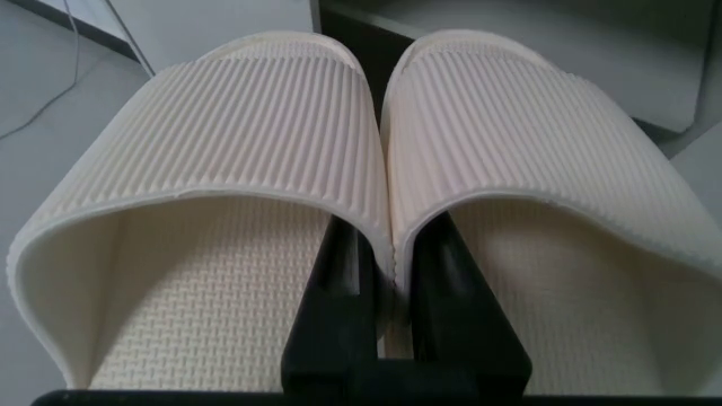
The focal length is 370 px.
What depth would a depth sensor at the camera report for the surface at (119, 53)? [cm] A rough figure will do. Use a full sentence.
The surface at (119, 53) has a depth from the camera of 105 cm.
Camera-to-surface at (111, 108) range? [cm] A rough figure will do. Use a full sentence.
The z-distance from the camera to the surface at (111, 108) is 121 cm.
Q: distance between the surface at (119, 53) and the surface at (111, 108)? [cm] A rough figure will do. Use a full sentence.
distance from the surface at (119, 53) to the surface at (111, 108) is roughly 23 cm
